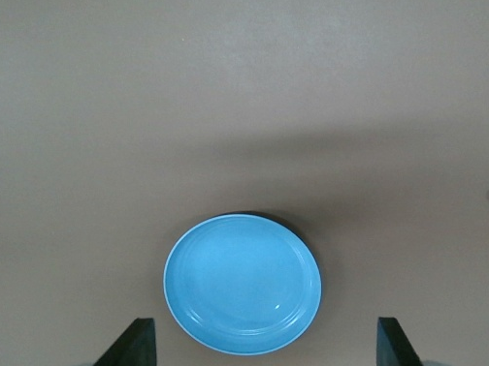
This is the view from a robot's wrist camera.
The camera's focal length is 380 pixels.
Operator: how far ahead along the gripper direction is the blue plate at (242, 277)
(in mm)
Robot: 317 mm
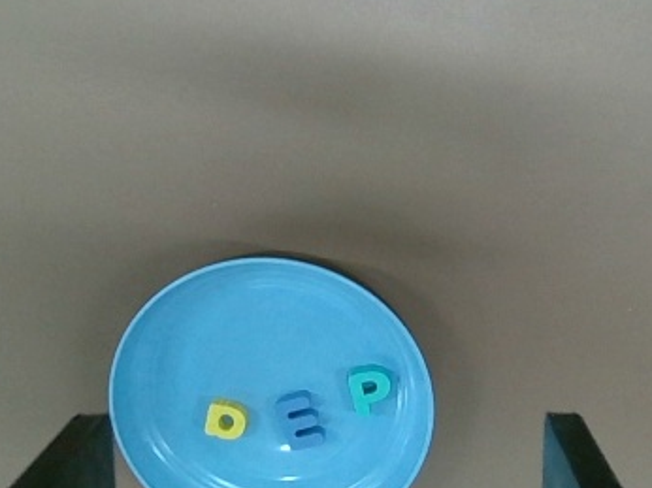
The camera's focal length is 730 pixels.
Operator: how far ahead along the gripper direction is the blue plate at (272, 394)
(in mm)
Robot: 290 mm
